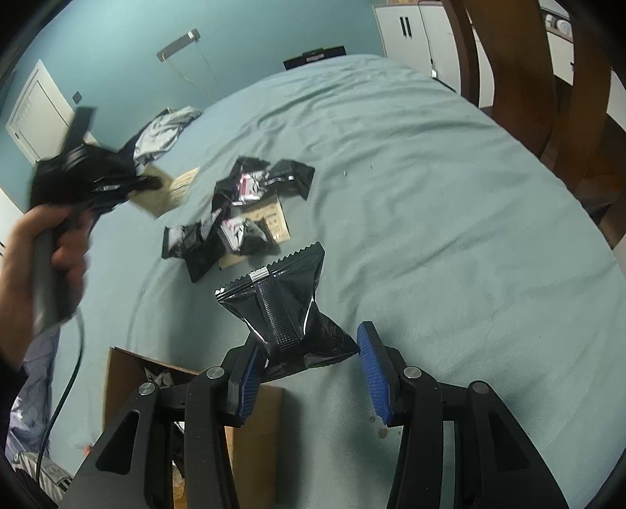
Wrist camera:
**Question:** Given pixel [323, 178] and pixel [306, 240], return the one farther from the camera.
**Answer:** Pixel [323, 178].

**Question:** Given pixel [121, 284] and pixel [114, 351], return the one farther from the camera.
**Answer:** Pixel [121, 284].

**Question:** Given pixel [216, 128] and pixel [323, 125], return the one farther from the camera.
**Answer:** Pixel [216, 128].

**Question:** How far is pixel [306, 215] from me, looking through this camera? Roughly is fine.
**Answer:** 27cm.

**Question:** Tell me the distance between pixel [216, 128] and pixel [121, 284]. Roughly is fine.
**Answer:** 47cm.

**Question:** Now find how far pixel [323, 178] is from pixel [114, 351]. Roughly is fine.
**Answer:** 32cm.

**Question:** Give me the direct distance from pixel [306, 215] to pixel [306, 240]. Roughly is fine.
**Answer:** 3cm.

